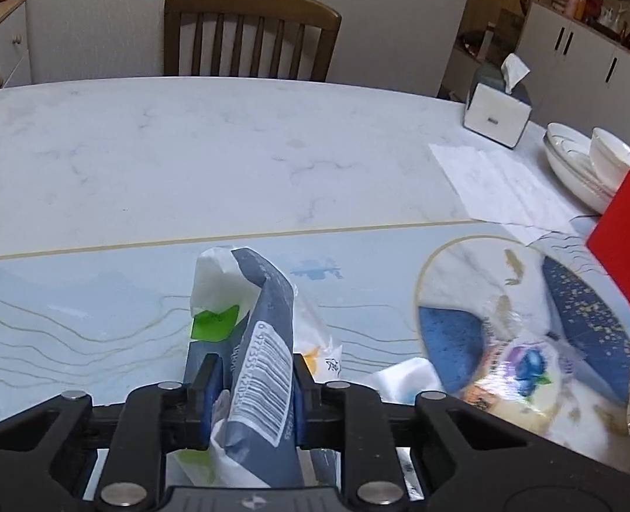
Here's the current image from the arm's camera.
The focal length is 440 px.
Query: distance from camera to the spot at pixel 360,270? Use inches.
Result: 13 inches
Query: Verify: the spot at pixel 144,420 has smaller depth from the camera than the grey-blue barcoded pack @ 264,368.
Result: Yes
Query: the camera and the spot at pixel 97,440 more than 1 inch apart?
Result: Yes
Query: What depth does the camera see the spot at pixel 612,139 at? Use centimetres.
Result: 53 centimetres
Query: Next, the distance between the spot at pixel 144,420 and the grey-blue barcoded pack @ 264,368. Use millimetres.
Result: 39 millimetres
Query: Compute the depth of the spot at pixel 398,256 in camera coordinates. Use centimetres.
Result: 34 centimetres
